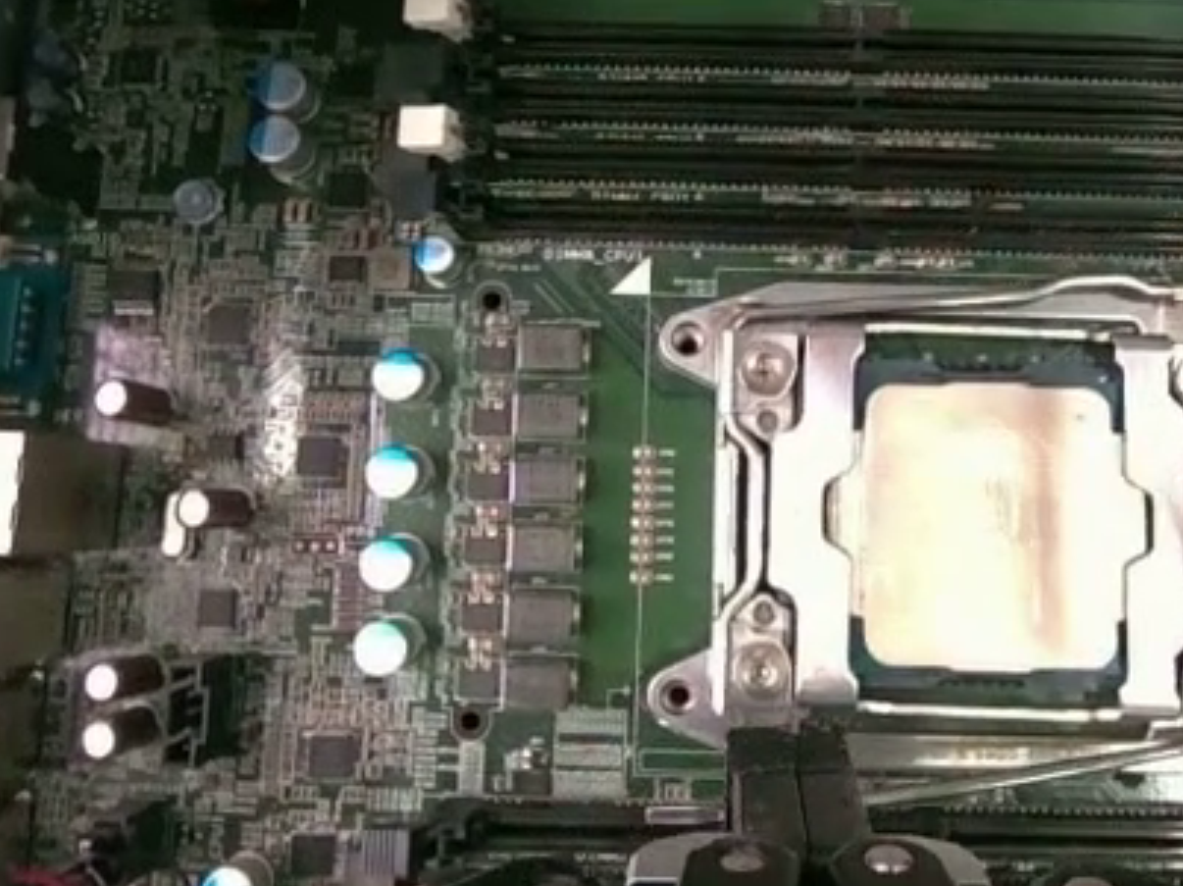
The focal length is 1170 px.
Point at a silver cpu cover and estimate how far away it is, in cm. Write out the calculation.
Location: (981, 519)
Opposite edges: (970, 289), (979, 766)
Apparent size = √((979 − 970)² + (766 − 289)²) = 477 px
Real size ≈ 7.4 cm
Depth = focal length × real size ÷ apparent size = 1170 × 7.4 ÷ 477 = 18.2 cm
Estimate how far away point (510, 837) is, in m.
0.173
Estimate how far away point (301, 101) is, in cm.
18.8
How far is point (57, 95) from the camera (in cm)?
19.1
